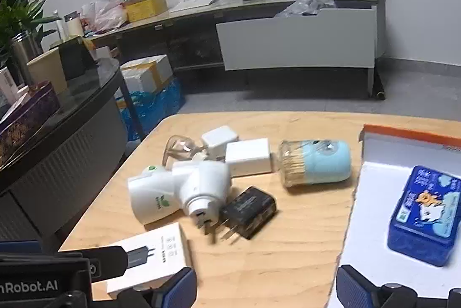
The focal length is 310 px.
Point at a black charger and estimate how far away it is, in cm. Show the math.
Location: (249, 211)
Edge pixels: (222, 236), (266, 193)
Size in the image = √((266 − 222)² + (236 − 193)²) = 62 px
Physical size ≈ 5.9 cm
Distance from the camera = focal length × physical size / size in the image = 310 × 5.9 / 62 = 29.5 cm
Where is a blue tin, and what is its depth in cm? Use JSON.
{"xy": [427, 214], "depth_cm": 23.8}
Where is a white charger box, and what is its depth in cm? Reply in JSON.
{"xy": [156, 258], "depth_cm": 25.5}
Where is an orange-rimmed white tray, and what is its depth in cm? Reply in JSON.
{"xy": [452, 151], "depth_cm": 29.4}
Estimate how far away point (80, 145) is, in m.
0.570
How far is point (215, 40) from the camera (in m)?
1.284
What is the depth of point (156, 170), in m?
0.314
